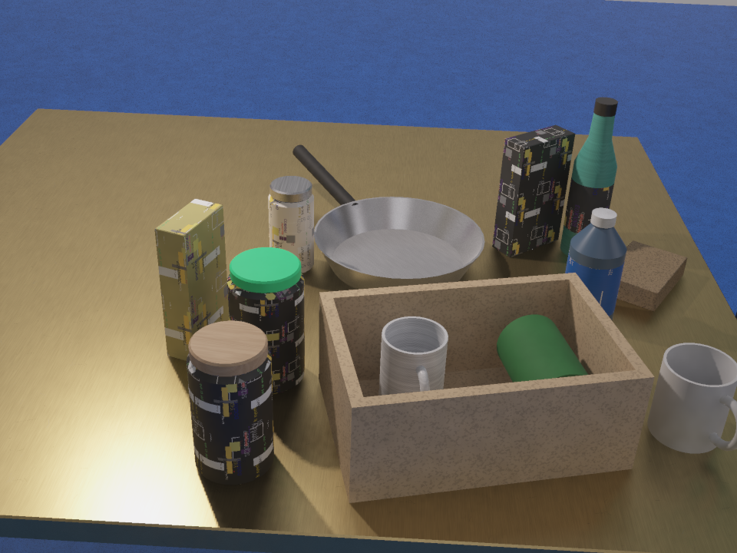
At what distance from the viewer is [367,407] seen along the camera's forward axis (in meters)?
0.831

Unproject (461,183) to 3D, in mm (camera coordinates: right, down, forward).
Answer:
(156, -156, 1528)

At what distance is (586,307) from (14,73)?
3408mm

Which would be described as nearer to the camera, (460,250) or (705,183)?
(460,250)

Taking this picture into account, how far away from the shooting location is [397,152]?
1633 millimetres

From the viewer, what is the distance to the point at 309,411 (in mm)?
1007

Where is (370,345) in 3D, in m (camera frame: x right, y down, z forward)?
(0.002, 0.078, 1.029)

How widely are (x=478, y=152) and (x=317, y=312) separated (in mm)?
603

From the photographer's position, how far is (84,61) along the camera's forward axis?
396.5cm

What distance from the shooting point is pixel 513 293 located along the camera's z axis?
103.1 cm

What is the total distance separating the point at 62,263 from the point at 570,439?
0.747 m

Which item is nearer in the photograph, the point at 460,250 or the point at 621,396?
the point at 621,396

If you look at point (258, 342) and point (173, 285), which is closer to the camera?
point (258, 342)

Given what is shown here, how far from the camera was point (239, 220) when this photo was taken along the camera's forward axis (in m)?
1.388

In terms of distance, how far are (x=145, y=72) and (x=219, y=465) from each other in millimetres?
3259

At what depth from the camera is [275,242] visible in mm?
1228

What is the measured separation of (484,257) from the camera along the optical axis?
131.5cm

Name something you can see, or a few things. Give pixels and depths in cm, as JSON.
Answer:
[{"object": "jar", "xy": [292, 218], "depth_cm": 120.2}, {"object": "box", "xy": [649, 275], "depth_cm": 122.9}]
